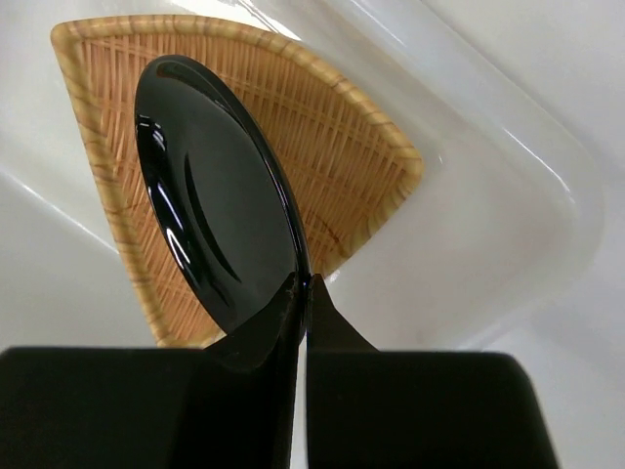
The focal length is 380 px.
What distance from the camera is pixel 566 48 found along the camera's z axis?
0.720 ft

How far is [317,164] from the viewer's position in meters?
0.251

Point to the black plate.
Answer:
[210, 215]

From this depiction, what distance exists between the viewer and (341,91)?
217 mm

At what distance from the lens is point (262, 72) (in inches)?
9.09

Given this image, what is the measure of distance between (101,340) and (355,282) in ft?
0.885

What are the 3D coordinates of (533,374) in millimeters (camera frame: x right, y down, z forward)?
(177, 119, 317)

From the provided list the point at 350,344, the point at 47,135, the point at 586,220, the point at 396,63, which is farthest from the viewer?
the point at 47,135

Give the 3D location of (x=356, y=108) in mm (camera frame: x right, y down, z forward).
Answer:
(20, -70, 219)

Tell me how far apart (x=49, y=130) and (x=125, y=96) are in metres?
0.099

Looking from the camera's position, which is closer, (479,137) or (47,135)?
(479,137)

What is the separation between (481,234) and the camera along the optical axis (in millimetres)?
275

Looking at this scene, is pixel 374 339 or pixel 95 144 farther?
pixel 374 339

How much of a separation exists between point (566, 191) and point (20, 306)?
49.6 cm

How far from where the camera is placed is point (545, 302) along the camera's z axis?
28.8 cm

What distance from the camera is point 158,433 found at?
0.098 ft

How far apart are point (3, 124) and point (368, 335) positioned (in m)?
0.340

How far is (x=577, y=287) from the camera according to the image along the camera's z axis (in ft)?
0.916
